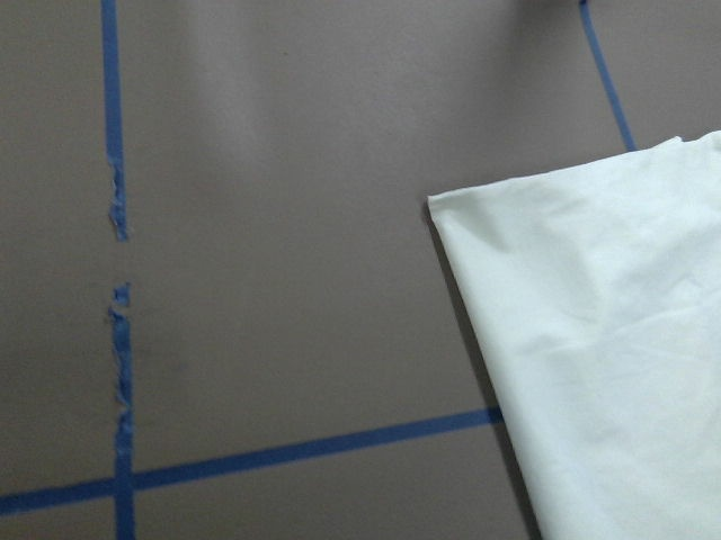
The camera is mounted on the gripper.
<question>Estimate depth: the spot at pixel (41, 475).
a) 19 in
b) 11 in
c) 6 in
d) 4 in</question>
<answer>b)</answer>
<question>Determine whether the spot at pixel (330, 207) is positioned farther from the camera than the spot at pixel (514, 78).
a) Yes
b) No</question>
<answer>b)</answer>
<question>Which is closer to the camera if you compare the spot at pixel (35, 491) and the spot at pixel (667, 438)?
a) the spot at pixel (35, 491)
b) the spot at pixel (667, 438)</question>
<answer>a)</answer>
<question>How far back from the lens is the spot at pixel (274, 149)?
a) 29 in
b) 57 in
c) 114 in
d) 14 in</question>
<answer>d)</answer>
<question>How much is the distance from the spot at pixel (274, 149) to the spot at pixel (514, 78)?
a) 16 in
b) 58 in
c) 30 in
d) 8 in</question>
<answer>d)</answer>
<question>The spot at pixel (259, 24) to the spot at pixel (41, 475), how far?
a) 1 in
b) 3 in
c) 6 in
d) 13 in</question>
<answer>d)</answer>
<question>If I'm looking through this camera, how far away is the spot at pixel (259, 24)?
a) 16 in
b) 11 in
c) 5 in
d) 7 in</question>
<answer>a)</answer>
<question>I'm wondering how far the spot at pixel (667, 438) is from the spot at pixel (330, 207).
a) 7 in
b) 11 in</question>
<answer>b)</answer>
